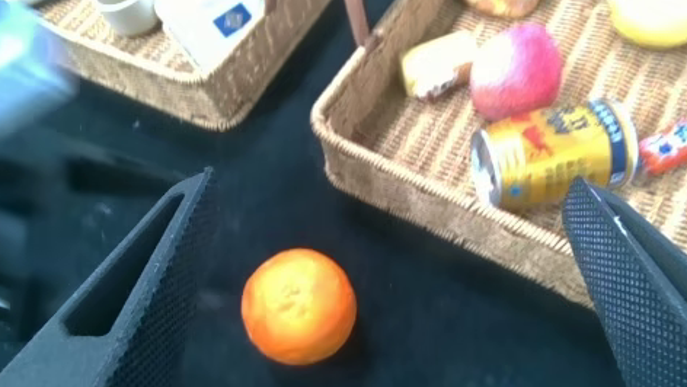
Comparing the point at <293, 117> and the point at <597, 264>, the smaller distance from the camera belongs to the point at <597, 264>.
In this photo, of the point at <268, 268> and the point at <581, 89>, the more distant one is the point at <581, 89>.
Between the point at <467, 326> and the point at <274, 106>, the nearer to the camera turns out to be the point at <467, 326>.
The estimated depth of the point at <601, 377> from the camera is twenty-nine centimetres.
